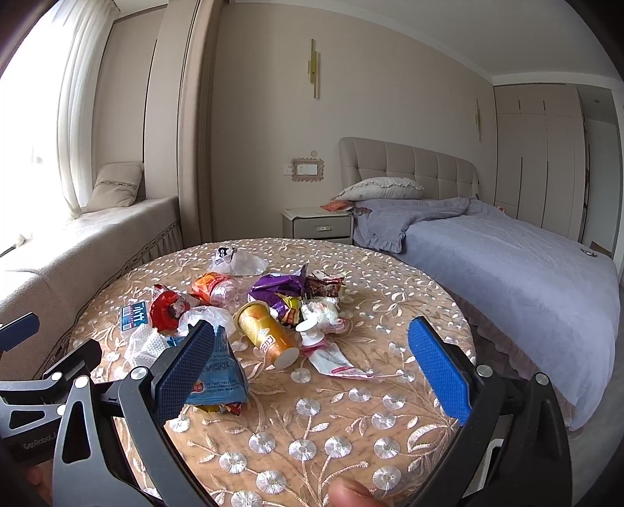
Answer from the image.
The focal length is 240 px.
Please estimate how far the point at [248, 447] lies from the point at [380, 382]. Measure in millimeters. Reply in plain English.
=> Straight-line distance, the point at [248, 447] to the point at [380, 382]: 160 millimetres.
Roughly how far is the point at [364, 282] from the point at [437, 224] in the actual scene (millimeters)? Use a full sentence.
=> Taking depth into account, the point at [364, 282] and the point at [437, 224] are 1010 millimetres apart.
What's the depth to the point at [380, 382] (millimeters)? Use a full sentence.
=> The camera's distance to the point at [380, 382] comes out to 240 millimetres.
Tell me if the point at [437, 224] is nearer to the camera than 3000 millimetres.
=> yes
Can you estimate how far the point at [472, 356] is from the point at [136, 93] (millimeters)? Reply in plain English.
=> Straight-line distance, the point at [136, 93] to the point at [472, 356]: 1979 millimetres.
